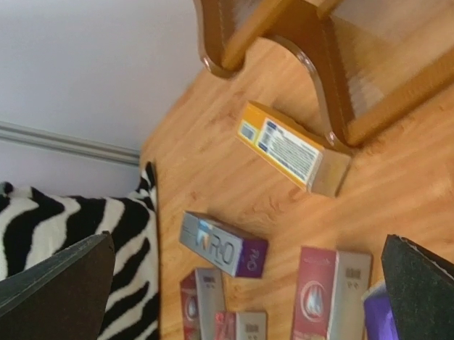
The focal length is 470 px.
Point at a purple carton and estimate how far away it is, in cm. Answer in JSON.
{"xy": [233, 249], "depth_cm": 57.0}
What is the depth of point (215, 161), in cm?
74.9
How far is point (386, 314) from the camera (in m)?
0.341
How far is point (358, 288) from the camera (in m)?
0.412
